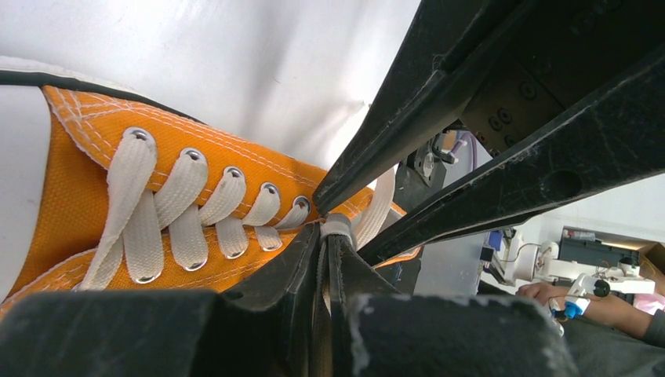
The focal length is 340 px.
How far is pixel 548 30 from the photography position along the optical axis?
0.096 m

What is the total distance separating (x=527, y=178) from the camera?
0.094 m

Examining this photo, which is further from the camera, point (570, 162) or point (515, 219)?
point (515, 219)

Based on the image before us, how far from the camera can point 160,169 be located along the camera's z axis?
10.5 centimetres

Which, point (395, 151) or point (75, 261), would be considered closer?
point (75, 261)

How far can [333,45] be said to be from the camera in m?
0.242

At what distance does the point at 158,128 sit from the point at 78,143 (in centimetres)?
2.4

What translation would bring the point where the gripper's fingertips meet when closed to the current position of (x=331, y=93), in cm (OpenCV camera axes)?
(0.1, -8.8, 9.8)

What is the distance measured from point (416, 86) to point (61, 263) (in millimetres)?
115

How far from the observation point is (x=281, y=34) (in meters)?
0.201

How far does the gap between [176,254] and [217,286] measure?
0.099 ft

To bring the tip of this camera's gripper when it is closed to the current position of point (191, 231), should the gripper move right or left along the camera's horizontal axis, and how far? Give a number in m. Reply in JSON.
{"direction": "left", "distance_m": 0.045}

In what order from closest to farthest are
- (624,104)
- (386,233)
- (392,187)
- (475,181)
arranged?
(624,104) < (475,181) < (386,233) < (392,187)

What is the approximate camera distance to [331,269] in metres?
0.093

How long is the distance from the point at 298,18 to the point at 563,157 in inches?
7.00

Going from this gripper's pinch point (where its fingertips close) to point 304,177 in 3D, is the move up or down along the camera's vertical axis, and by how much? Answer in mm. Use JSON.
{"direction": "up", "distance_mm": 23}

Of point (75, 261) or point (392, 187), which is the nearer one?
point (75, 261)

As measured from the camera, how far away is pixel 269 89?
0.655 feet

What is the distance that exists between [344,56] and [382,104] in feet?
0.509

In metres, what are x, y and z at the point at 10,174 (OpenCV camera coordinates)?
(-0.077, -0.004, 0.080)

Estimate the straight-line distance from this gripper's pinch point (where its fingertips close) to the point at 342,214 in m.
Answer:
0.011

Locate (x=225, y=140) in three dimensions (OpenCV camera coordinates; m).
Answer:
(-0.043, -0.020, 0.131)

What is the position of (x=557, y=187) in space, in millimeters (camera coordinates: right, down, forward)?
(59, -1, 90)

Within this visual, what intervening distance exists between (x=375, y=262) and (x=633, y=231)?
2.361 meters

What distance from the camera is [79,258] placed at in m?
0.095

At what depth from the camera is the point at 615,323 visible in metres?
0.978

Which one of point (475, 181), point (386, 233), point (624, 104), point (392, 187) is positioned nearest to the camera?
point (624, 104)
